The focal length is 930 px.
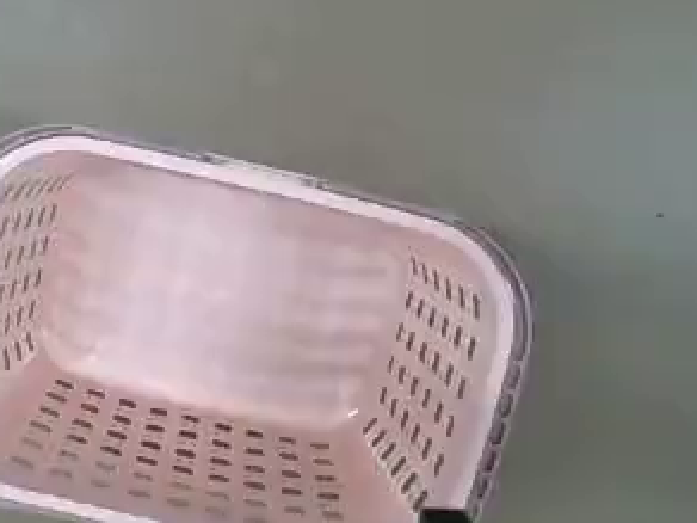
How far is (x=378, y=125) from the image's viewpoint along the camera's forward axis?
24.83 inches

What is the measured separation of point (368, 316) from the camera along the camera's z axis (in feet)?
2.10

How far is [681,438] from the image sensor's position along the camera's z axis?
0.69 meters

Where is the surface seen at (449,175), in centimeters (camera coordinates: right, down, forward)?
(6.6, -5.9, 64.2)

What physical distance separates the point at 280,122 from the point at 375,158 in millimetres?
69

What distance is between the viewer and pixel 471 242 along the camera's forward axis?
469mm

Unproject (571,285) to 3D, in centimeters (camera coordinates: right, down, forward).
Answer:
(14.9, 1.6, 66.5)

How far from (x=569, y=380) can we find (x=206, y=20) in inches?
13.83

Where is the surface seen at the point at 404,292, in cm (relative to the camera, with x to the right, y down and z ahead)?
(3.5, 2.0, 62.5)

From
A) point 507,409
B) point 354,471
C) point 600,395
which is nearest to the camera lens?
point 507,409

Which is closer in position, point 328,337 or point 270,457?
point 270,457

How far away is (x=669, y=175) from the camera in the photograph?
2.171 ft

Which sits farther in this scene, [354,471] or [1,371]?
[354,471]

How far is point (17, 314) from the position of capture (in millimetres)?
564

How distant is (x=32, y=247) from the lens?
558mm

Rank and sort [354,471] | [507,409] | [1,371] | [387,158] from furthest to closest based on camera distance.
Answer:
[387,158] → [354,471] → [1,371] → [507,409]

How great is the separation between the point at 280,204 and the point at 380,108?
0.09 meters

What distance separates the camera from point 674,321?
0.68 m

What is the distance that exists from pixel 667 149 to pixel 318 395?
287mm

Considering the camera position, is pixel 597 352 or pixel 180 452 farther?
pixel 597 352

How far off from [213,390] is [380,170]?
0.619 ft

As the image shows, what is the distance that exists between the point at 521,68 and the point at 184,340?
0.29 meters

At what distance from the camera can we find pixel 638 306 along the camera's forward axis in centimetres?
67.4
